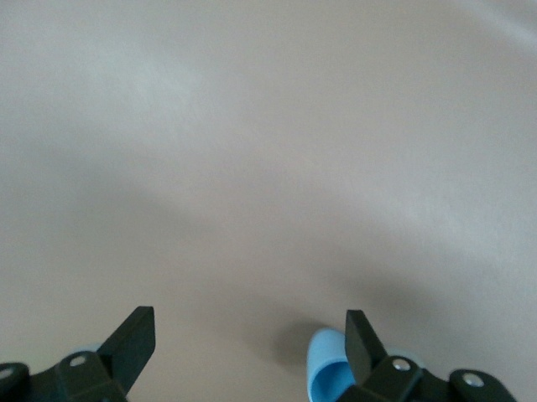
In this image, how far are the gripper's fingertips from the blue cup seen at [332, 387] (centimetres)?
29.7 centimetres
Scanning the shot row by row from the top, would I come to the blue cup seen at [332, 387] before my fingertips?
no
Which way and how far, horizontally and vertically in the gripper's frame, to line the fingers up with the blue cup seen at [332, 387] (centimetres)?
right: 8.6 centimetres; down: 18.3 centimetres
